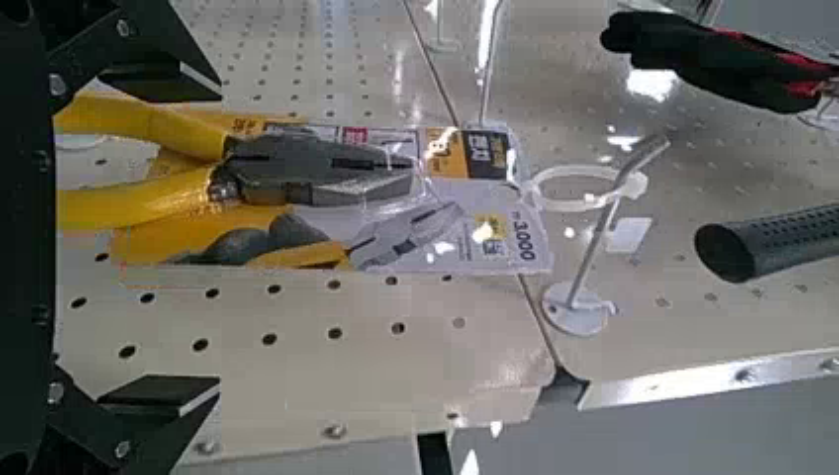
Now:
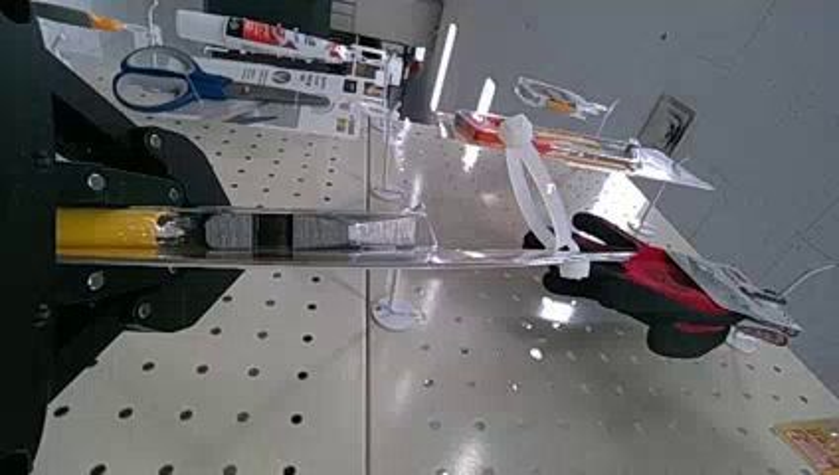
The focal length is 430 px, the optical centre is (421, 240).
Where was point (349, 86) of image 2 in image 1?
out of view
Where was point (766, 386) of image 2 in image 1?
out of view
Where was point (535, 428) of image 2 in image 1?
[643, 196]
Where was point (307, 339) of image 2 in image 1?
hidden
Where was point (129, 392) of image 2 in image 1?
hidden
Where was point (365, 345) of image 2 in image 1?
hidden
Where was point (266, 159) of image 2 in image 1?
[319, 33]
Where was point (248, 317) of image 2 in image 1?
hidden
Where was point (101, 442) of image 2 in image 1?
hidden
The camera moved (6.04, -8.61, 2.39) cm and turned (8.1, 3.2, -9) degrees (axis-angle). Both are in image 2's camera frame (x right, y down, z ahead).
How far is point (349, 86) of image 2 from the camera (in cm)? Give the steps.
Same point in image 1: out of view, so can't triangulate
Depth by eye ≈ 39.6 cm
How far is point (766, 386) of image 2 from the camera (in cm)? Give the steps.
Same point in image 1: out of view, so can't triangulate
Depth by eye ≈ 35.0 cm
